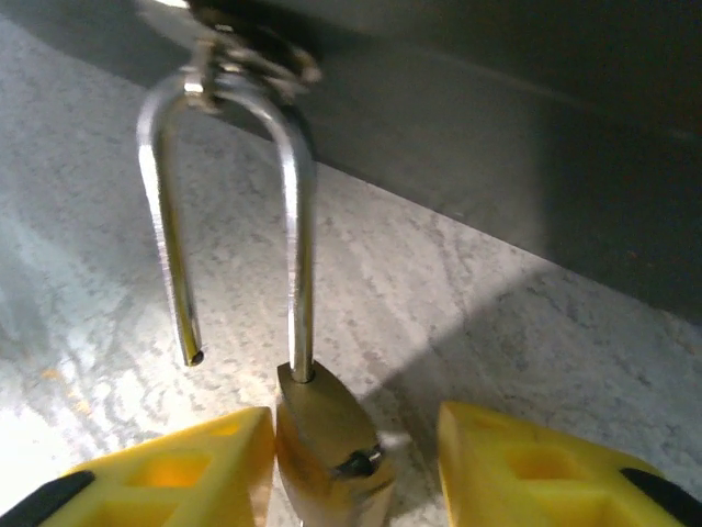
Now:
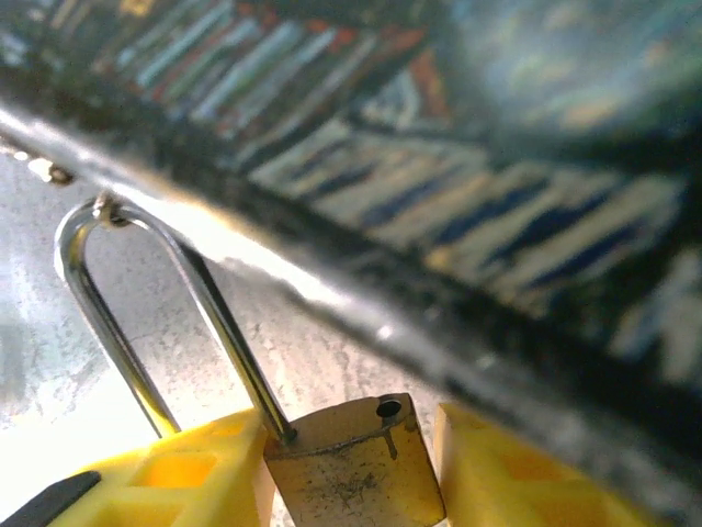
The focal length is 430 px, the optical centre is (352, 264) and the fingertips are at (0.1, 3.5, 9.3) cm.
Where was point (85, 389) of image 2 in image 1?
[126, 325]
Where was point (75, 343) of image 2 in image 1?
[102, 278]
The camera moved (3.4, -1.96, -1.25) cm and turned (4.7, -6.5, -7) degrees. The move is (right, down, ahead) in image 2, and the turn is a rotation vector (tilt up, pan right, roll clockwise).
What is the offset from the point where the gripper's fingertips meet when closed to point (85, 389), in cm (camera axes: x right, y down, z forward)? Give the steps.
In image 1: (126, 325)
Lens distortion: small
Without the rotation = (126, 325) rotated by (-4.7, 6.5, 7) degrees = (175, 333)
Shift in x = 175 - 85 = 90 px
Pixels from centre = 175 - 352 = -177 px
Depth = (focal length × move right - pixels from centre × move ahead) / shift = (430 × 3.4 - (-177) × (-1.25)) / 90 = (1462 - 221.25) / 90 = 1240.75 / 90 = 13.8 cm
Right of the camera ≈ -8.7 cm
Down from the camera ≈ 4.1 cm
Offset = (right, down, depth) - fingertips = (-8.7, 4.1, 13.8) - (0.1, 3.5, 9.3) = (-8.8, 0.6, 4.5) cm
If I closed now, would that point be between the fingertips? no
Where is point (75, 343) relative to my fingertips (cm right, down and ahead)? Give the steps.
In image 1: (102, 278)
Lens distortion: small
Without the rotation = (102, 278) rotated by (-4.7, 6.5, 7) degrees = (161, 285)
Shift in x = 161 - 75 = 86 px
Pixels from centre = 161 - 352 = -191 px
Depth = (focal length × move right - pixels from centre × move ahead) / shift = (430 × 3.4 - (-191) × (-1.25)) / 86 = (1462 - 238.75) / 86 = 1223.25 / 86 = 14.2 cm
Right of the camera ≈ -9.3 cm
Down from the camera ≈ 2.6 cm
Offset = (right, down, depth) - fingertips = (-9.3, 2.6, 14.2) - (0.1, 3.5, 9.3) = (-9.4, -0.9, 4.9) cm
If I closed now, would that point be between the fingertips? no
